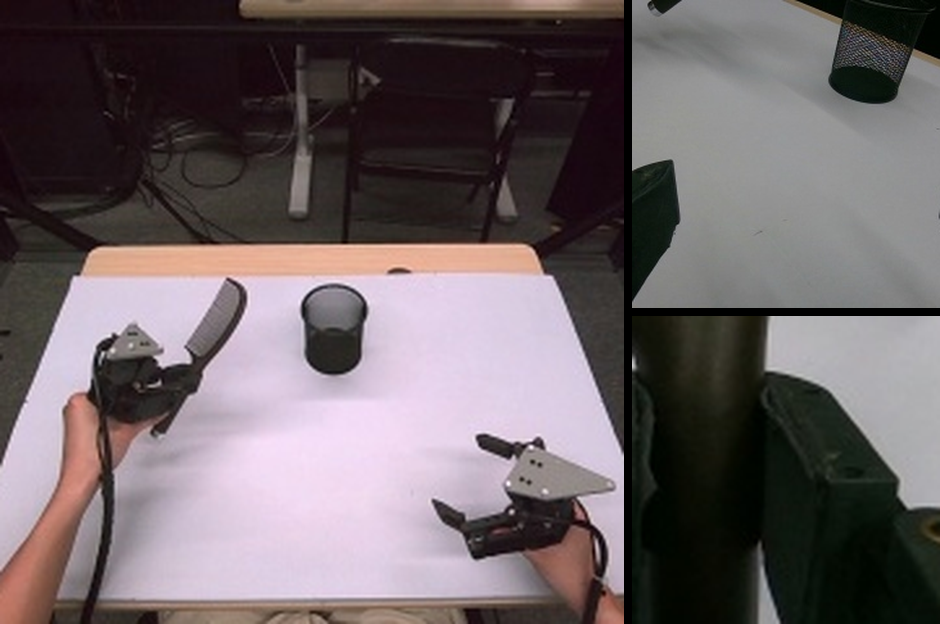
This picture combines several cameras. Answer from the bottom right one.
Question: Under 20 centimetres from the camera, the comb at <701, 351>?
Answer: yes

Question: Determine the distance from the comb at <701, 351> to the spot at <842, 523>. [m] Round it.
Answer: Around 0.03 metres, point to point.

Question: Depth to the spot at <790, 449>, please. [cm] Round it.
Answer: 9 centimetres.

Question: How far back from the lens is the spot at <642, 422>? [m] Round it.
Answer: Estimated at 0.09 metres.

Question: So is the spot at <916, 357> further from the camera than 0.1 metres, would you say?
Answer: yes

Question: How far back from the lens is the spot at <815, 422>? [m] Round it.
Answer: Estimated at 0.09 metres.

